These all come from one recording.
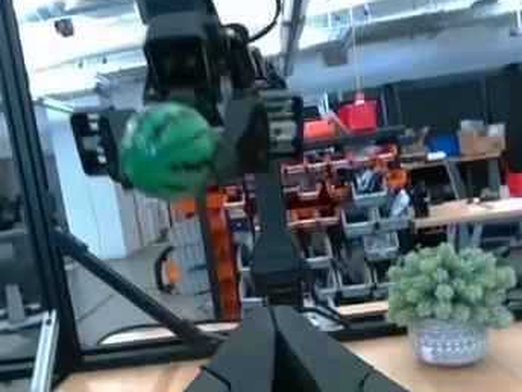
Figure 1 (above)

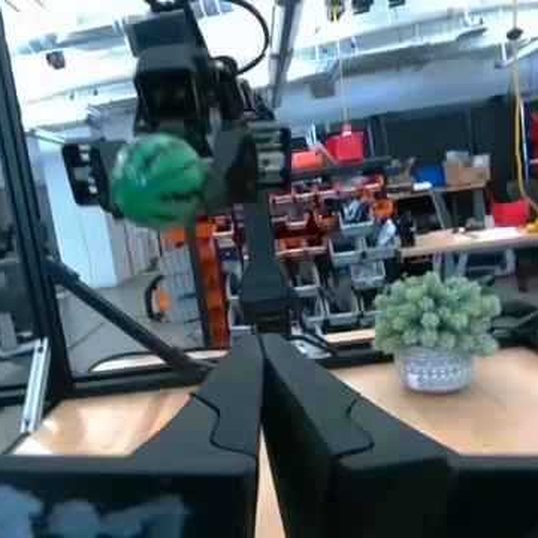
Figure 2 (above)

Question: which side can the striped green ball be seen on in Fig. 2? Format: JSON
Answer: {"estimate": "left"}

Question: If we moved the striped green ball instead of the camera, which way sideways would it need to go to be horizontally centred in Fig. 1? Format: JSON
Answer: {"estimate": "right"}

